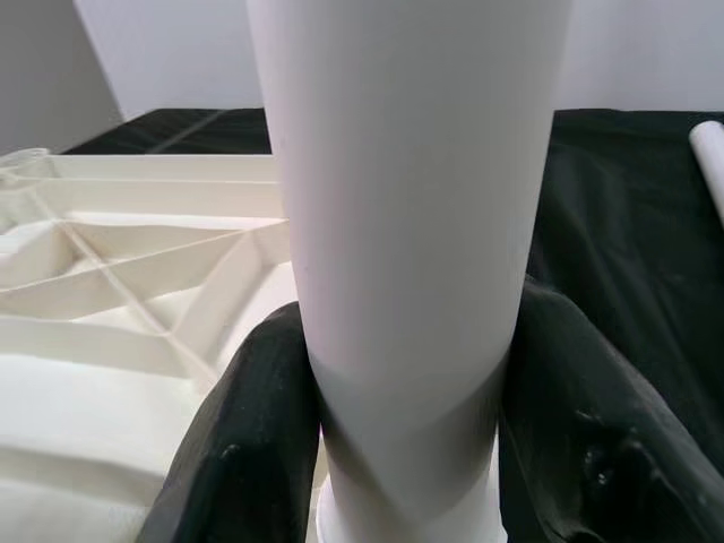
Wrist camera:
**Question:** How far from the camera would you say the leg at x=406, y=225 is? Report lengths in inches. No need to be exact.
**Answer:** 2 in.

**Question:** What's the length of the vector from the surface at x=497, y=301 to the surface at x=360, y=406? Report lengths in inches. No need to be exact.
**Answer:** 1 in.

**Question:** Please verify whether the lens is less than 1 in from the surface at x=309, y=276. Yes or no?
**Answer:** No.

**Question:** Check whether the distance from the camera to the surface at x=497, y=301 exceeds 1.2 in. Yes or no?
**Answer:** Yes.

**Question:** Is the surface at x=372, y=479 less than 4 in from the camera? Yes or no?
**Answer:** Yes.

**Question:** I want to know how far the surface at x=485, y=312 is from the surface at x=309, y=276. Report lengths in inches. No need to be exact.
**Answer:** 1 in.

